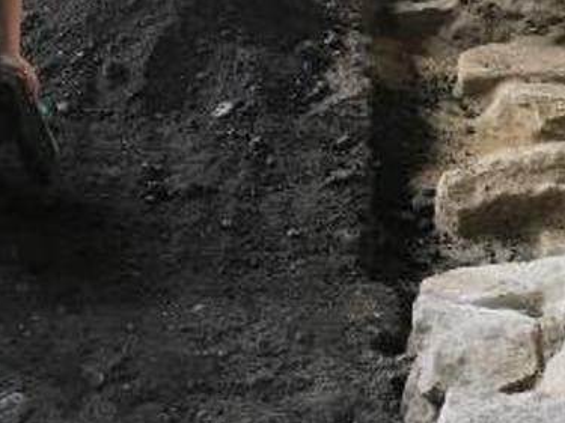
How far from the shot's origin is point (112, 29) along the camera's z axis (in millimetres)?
5122

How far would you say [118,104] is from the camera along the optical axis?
15.7 feet

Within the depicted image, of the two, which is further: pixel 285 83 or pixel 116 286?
pixel 285 83

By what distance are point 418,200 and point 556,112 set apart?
59 cm

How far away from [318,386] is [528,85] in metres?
1.90

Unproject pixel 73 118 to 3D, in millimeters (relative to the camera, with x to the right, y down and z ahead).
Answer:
(-609, -271, 4713)

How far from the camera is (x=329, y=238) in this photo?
4.02m

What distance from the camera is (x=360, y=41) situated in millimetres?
5052

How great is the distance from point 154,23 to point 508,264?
1.85m

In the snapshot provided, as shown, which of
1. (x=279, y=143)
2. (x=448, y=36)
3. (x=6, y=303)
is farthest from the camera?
(x=448, y=36)

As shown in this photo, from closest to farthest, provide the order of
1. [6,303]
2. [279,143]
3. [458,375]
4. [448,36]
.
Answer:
[458,375]
[6,303]
[279,143]
[448,36]

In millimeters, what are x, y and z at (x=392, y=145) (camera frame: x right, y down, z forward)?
(323, -194, 4730)

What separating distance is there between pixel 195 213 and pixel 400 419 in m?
1.16

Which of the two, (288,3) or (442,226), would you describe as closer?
(442,226)

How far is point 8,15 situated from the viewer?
13.5 ft

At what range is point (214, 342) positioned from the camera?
3.53 meters

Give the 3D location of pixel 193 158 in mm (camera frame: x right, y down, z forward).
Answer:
(-245, -145, 4456)

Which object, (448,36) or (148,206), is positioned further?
(448,36)

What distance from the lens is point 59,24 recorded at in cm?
519

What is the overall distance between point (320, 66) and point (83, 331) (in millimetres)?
1613

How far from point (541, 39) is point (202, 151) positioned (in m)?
1.41

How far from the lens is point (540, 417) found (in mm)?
2683

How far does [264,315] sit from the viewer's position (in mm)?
3660
